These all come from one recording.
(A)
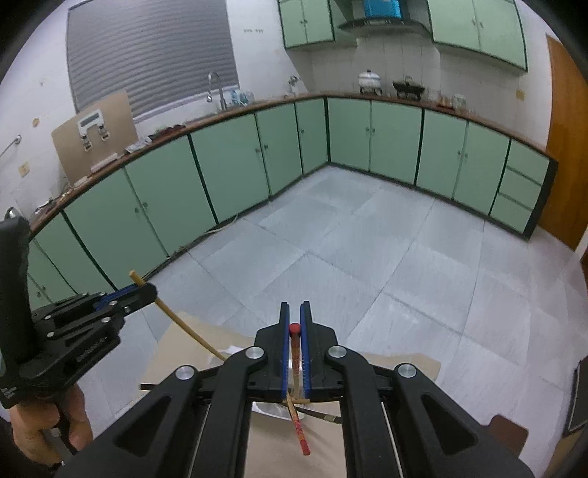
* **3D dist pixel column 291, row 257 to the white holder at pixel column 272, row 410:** 3.5 ft.
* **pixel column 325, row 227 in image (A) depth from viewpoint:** 4.9 ft.
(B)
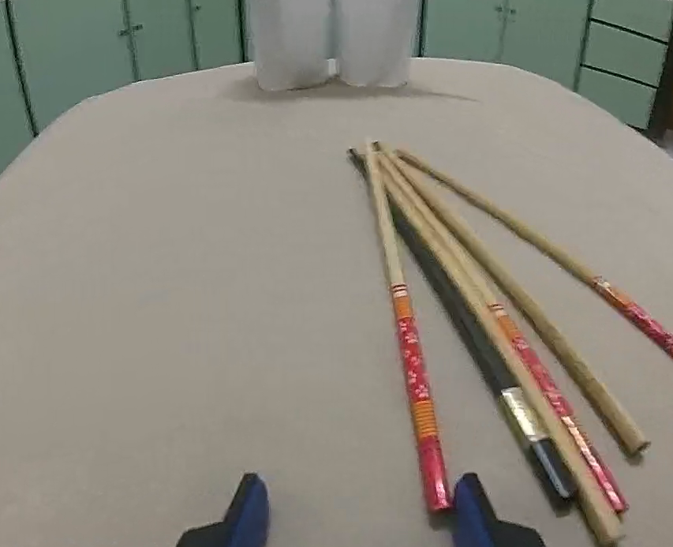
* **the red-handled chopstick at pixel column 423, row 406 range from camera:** 0.4 ft.
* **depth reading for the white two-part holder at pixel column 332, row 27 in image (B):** 1.3 ft.
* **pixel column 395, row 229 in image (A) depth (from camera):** 4.6 ft.
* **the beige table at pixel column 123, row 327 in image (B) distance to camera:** 0.6 ft.
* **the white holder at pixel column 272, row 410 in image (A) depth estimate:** 1.0 ft.
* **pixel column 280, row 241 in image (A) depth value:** 4.7 ft.
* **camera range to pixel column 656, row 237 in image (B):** 0.8 ft.
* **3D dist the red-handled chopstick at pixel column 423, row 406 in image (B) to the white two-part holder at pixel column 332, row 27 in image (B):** 1.2 ft.
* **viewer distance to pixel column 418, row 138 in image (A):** 4.7 ft.
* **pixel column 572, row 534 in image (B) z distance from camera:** 0.3 ft.
